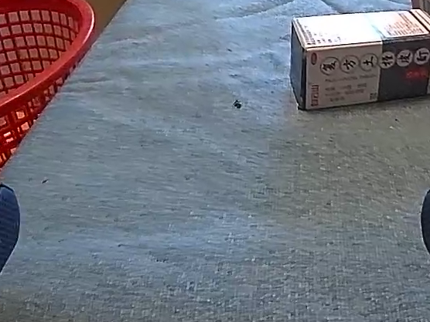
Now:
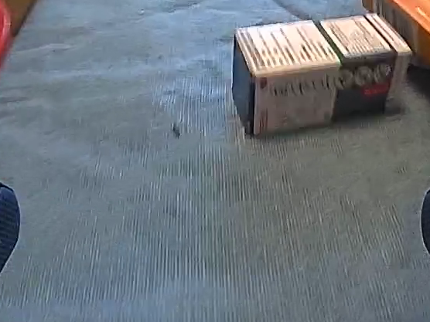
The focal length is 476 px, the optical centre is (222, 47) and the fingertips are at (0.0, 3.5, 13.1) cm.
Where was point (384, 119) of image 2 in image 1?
[426, 101]
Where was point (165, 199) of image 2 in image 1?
[223, 156]
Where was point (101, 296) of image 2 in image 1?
[158, 228]
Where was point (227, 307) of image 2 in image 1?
[267, 242]
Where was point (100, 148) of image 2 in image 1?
[169, 117]
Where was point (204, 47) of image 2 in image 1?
[268, 43]
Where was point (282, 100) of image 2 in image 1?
[331, 76]
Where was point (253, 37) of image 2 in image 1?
[307, 23]
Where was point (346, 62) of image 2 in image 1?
[387, 42]
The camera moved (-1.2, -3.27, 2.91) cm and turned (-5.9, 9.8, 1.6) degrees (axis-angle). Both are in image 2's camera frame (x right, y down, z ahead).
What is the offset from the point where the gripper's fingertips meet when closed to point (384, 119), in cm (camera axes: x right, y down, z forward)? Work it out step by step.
Match in image 1: (426, 101)
Lens distortion: noticeable, but triangulation still works here
With the camera's turn undone = (426, 101) rotated by (5.9, -9.8, -1.6) degrees = (335, 46)
Parallax in y = 46 - 119 = -73 px
Pixels from centre = 46 - 47 = -1 px
Depth = (focal length × move down - pixels from centre × move ahead) / parallax = (476 × (-3.27) - (-1) × 2.91) / (-73) = (-1556.52 - (-2.91)) / (-73) = -1553.61 / (-73) = 21.3 cm
Right of the camera ≈ 7.7 cm
Down from the camera ≈ 3.4 cm
From the fingertips = (right, down, depth) - fingertips = (7.7, 3.4, 21.3) - (0.0, 3.5, 13.1) = (7.7, -0.1, 8.2) cm
Would closing now pinch that exact spot? no
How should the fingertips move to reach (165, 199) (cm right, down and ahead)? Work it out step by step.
Match in image 1: (223, 156)
Lens distortion: small
With the camera's turn undone = (223, 156) rotated by (5.9, -9.8, -1.6) degrees = (144, 108)
Parallax in y = 108 - 199 = -91 px
Pixels from centre = 108 - 47 = 61 px
Depth = (focal length × move down - pixels from centre × move ahead) / parallax = (476 × (-3.27) - 61 × 2.91) / (-91) = (-1556.52 - 177.51) / (-91) = -1734.03 / (-91) = 19.1 cm
Right of the camera ≈ -2.4 cm
Down from the camera ≈ 6.4 cm
From the fingertips = (right, down, depth) - fingertips = (-2.4, 6.4, 19.1) - (0.0, 3.5, 13.1) = (-2.4, 2.9, 6.0) cm
Would closing now pinch that exact spot? no
